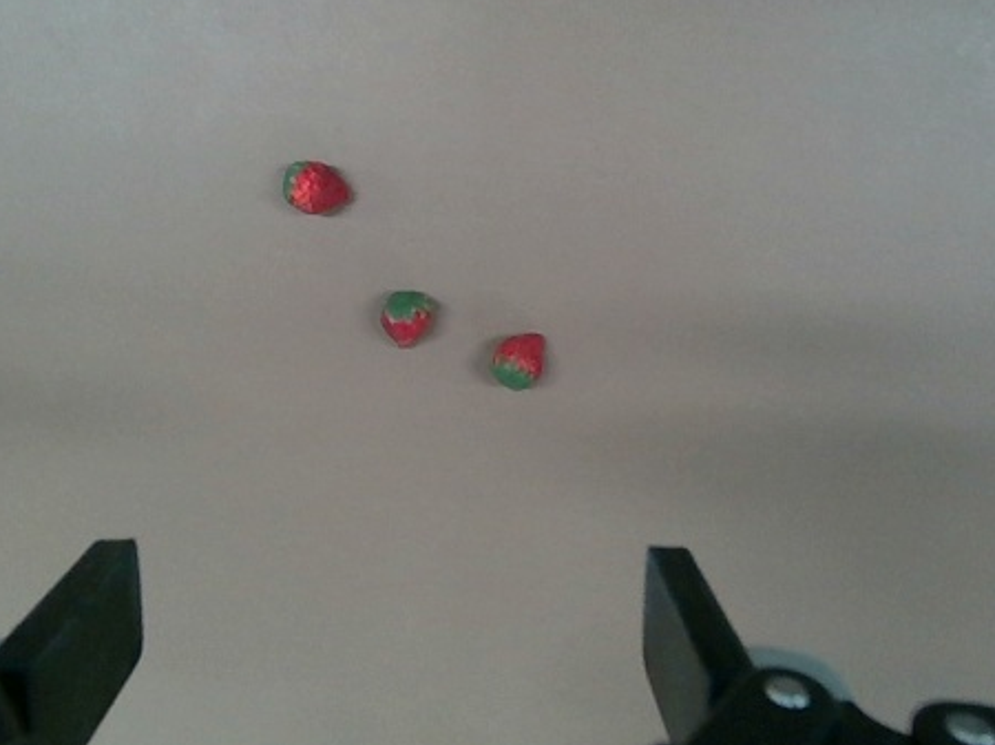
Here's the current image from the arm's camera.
The approach-axis offset between the TCP and the strawberry at (410,312) is 0.36 m.
